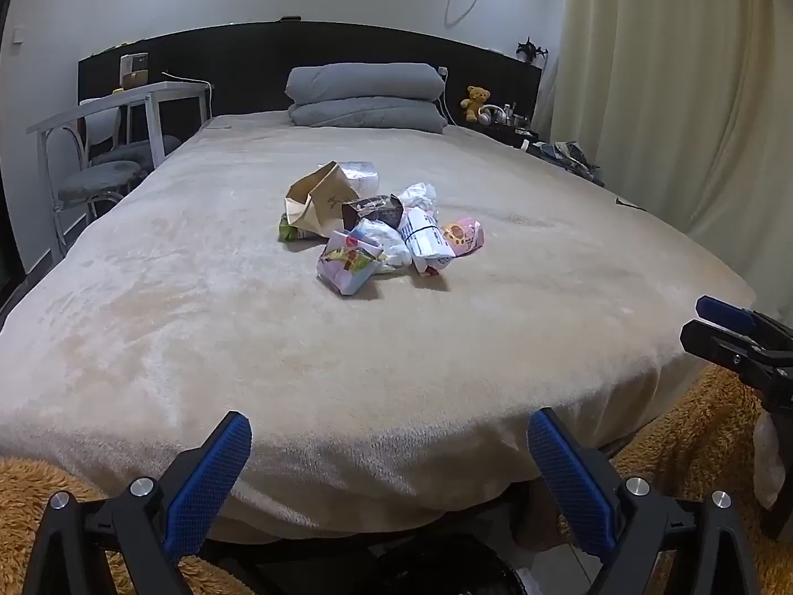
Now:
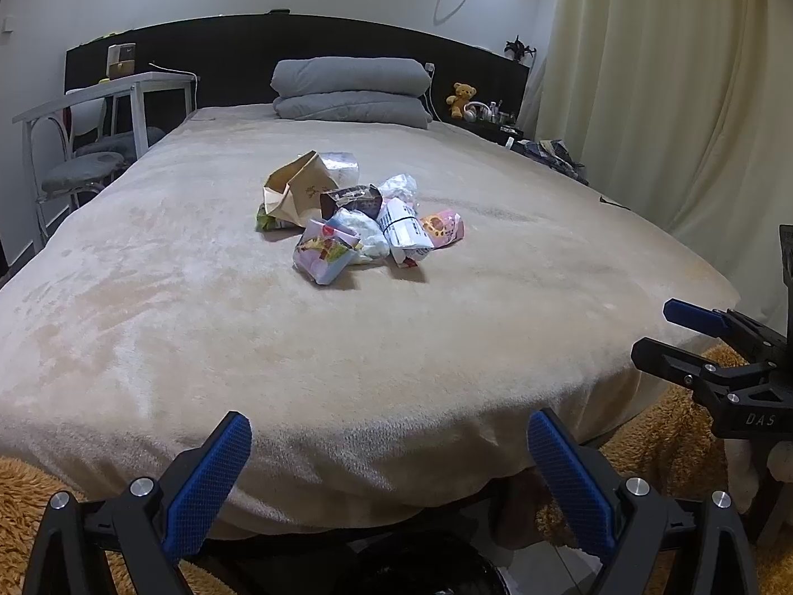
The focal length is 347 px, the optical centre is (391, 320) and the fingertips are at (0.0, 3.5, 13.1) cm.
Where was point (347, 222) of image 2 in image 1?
[370, 233]
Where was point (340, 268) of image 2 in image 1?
[364, 278]
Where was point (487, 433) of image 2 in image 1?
[508, 439]
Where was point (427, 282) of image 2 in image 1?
[449, 290]
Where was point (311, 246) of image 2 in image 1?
[335, 257]
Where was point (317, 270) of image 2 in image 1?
[341, 281]
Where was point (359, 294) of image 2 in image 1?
[383, 303]
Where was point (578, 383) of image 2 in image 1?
[597, 389]
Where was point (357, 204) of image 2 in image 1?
[379, 214]
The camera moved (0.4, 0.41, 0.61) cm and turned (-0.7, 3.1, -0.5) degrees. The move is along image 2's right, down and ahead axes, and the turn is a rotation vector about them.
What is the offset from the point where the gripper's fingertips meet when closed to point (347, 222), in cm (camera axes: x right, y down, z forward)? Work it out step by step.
Match in image 1: (370, 233)
Lens distortion: small
Without the rotation = (370, 233) rotated by (0.7, -3.1, 0.5) degrees = (352, 228)
Shift in y = 228 - 222 = 6 px, too small to triangulate
Depth ≈ 29.8 cm
Right of the camera ≈ -3.9 cm
Down from the camera ≈ -8.7 cm
From the fingertips = (right, down, depth) - fingertips = (-3.9, -8.7, 29.8) - (0.0, 3.5, 13.1) = (-3.9, -12.2, 16.7) cm
Is that point where the fingertips would close? no
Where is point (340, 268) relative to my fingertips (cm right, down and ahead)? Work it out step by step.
Match in image 1: (364, 278)
Lens distortion: small
Without the rotation = (364, 278) rotated by (0.7, -3.1, 0.5) degrees = (345, 273)
Shift in x = 345 - 340 = 5 px, too small to triangulate
Depth ≈ 27.4 cm
Right of the camera = (x - centre x) · depth / focal length = (340 - 391) · 27.4 / 347 = -4.0 cm
Down from the camera = (y - centre y) · depth / focal length = (268 - 320) · 27.4 / 347 = -4.1 cm
From the fingertips = (right, down, depth) - fingertips = (-4.0, -4.1, 27.4) - (0.0, 3.5, 13.1) = (-4.0, -7.6, 14.3) cm
Is that point where the fingertips would close? no
